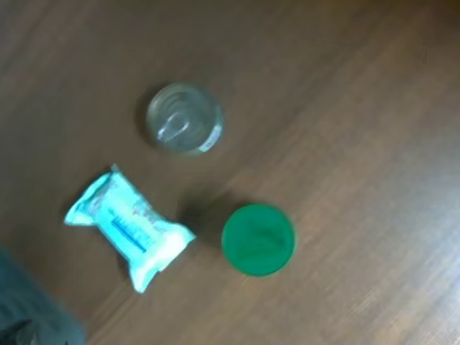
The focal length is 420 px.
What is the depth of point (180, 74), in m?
0.48
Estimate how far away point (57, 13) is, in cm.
50.7
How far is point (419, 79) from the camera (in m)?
0.45
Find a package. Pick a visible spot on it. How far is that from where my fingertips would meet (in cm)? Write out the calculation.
Where the fingertips would meet: at (255, 343), depth ≈ 9.5 cm
Package: at (149, 240), depth ≈ 43.9 cm
Ahead = object depth − fingertip depth = 43.9 − 9.5 = 34.4 cm
Right of the fingertips ≈ -11.2 cm
Down from the fingertips ≈ 1.9 cm
Straight-line distance = √(ahead² + right² + down²) = √(34.4² + (-11.2)² + 1.9²) = 36.2 cm
